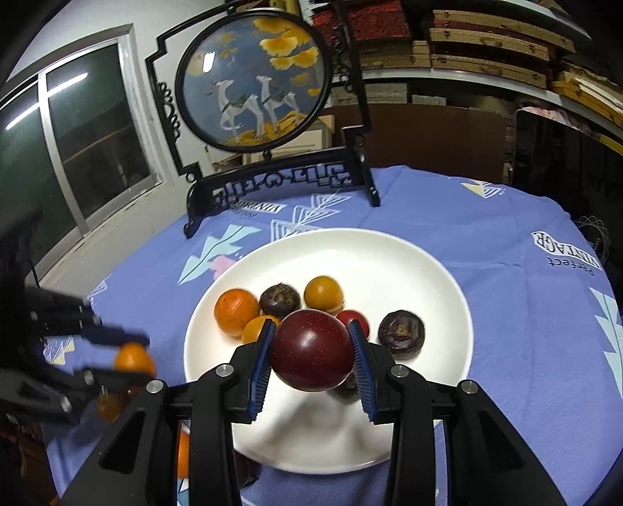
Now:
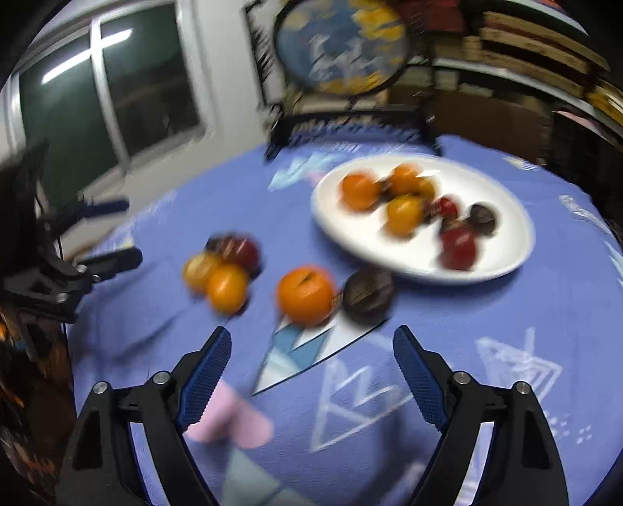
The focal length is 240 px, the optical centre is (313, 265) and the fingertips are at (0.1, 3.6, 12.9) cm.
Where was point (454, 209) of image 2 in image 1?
[362, 328]
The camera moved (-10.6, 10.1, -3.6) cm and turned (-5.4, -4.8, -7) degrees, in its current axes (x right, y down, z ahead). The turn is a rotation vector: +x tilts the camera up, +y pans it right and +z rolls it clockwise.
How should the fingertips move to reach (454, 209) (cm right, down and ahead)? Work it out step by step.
In image 1: (362, 328)
Lens distortion: too large to triangulate
Depth: about 22.0 cm
Right of the camera: about 15.2 cm
Down from the camera: about -6.0 cm
Offset = (right, down, depth) - fingertips = (15.2, -6.0, 22.0) - (0.1, 3.6, 12.9) = (15.1, -9.6, 9.1) cm
Between the fingers? no
